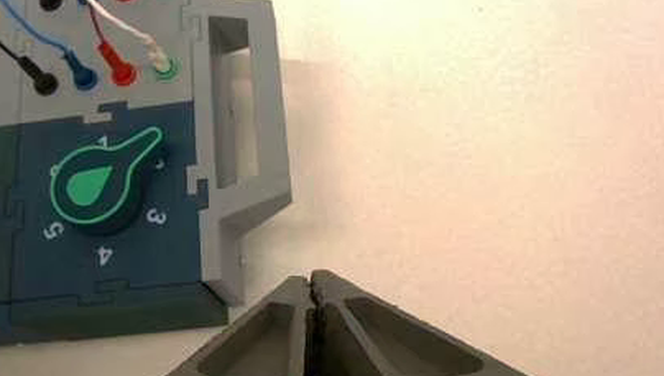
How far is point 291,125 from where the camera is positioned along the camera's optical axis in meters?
0.46

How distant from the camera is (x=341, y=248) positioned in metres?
0.43

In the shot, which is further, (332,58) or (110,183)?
(332,58)

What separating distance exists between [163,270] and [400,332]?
0.25 meters

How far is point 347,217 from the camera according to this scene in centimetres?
44.0

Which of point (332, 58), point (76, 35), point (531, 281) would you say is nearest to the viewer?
point (76, 35)

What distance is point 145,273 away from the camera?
1.121 feet

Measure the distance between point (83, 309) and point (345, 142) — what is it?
199 mm

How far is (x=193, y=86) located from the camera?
1.232ft

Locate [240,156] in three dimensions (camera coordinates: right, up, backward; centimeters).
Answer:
(-5.6, 1.9, -41.9)

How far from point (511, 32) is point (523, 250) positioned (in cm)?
15.0

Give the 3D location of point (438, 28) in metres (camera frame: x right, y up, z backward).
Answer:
(0.071, 0.109, -0.481)

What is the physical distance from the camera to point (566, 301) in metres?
0.42

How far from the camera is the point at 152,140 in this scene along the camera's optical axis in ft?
1.16

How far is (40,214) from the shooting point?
355mm

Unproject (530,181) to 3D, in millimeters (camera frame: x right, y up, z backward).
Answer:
(121, 4, -443)

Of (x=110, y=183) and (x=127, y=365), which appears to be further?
(x=127, y=365)

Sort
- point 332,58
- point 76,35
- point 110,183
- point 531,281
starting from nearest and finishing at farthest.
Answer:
1. point 110,183
2. point 76,35
3. point 531,281
4. point 332,58

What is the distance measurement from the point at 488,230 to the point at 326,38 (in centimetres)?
17.0

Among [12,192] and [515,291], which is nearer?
[12,192]

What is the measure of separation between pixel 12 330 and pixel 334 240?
19.2 cm

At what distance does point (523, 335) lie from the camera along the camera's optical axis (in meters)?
0.41

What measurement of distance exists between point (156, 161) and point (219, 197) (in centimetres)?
3.8
